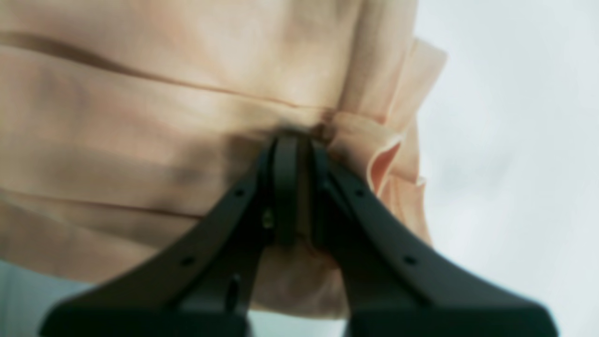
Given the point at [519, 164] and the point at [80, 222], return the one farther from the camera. The point at [519, 164]
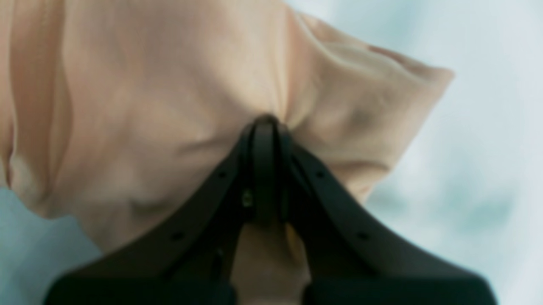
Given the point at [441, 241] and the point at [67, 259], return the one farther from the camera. The point at [67, 259]
